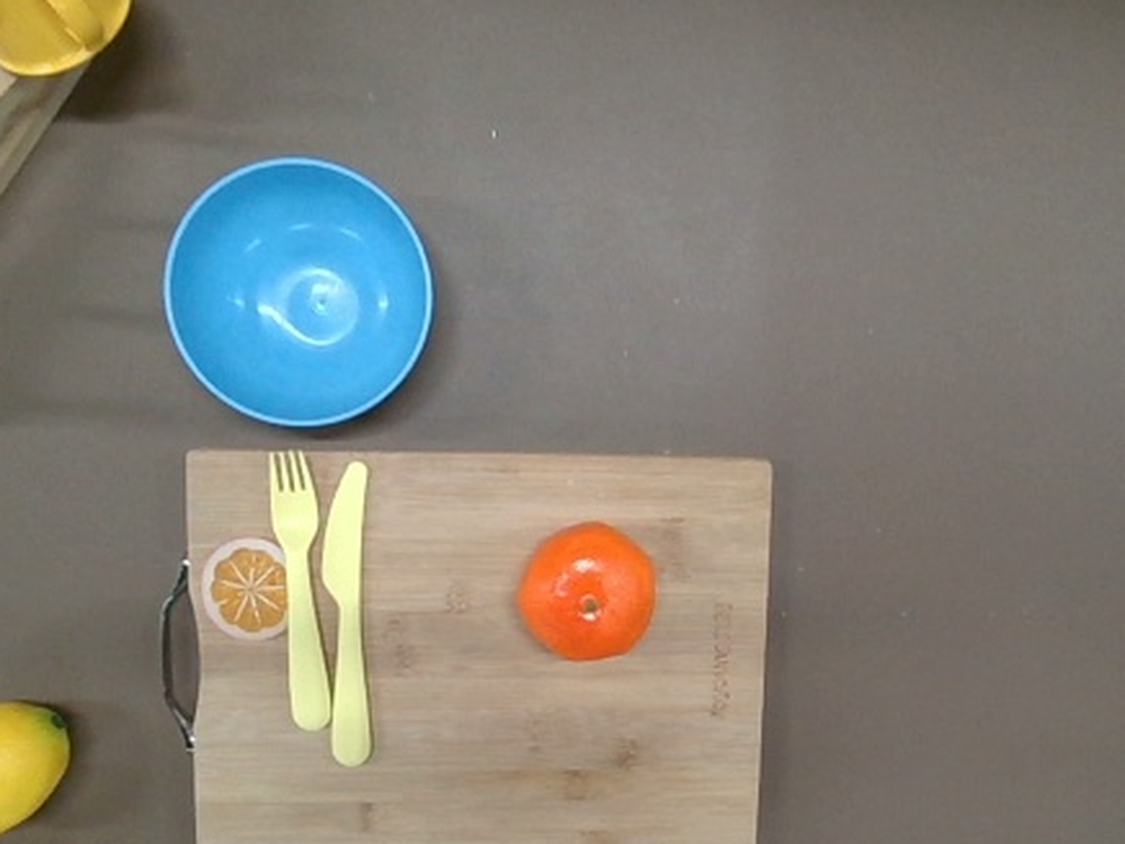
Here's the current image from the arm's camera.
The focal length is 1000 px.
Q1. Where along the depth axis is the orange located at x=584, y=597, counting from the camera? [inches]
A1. 20.4 in.

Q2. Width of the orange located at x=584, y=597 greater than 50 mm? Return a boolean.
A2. True

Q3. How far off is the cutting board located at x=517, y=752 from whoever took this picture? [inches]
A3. 22.9 in.

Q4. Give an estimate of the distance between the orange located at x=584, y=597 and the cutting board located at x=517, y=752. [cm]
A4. 12.2 cm.

